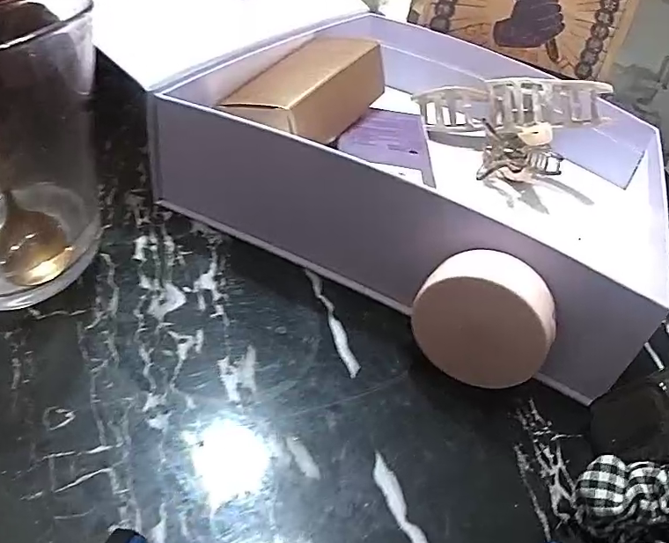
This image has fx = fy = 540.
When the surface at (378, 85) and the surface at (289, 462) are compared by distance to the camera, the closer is the surface at (289, 462).
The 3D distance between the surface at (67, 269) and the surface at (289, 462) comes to 0.117 m.
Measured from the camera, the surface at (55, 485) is 0.143 m away.
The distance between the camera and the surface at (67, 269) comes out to 0.197 m.
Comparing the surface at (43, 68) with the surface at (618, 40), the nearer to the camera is the surface at (43, 68).
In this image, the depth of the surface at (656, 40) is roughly 1.867 m.
